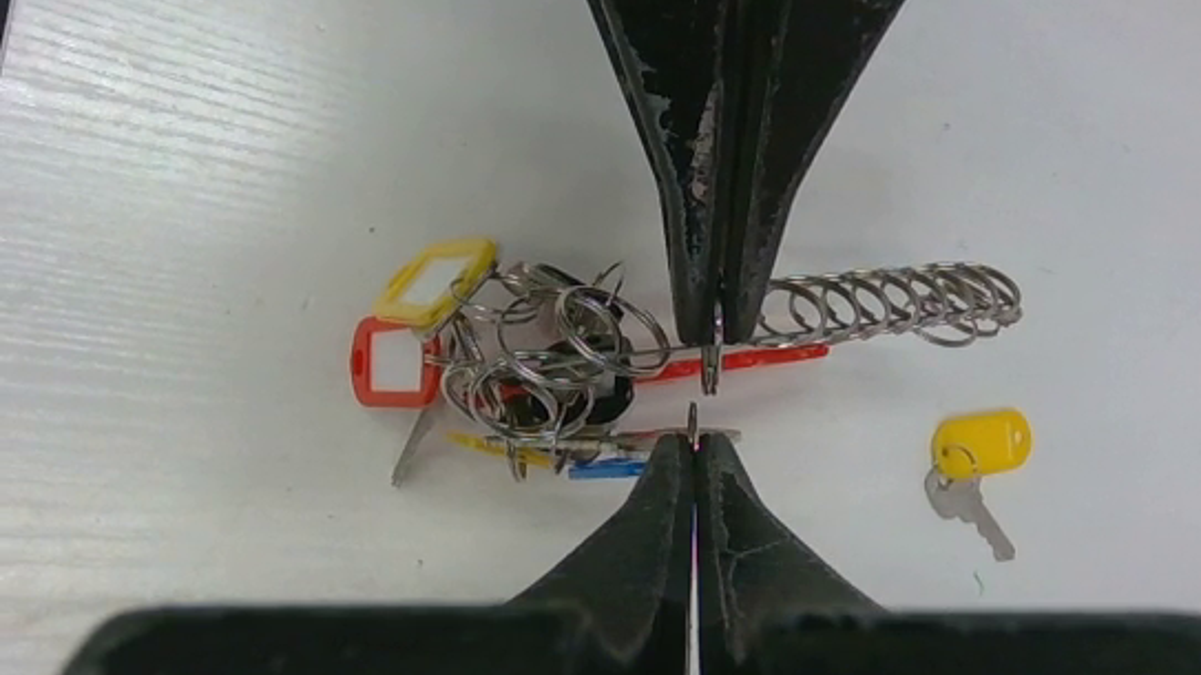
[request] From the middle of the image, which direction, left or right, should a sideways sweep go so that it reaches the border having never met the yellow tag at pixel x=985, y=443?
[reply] Left
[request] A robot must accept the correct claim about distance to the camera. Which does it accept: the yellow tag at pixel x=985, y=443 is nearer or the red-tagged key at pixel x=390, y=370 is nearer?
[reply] The red-tagged key is nearer
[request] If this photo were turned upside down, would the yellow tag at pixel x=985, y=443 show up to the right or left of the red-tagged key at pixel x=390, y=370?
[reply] Left
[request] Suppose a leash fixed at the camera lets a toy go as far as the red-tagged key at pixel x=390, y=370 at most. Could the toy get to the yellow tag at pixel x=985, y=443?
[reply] No
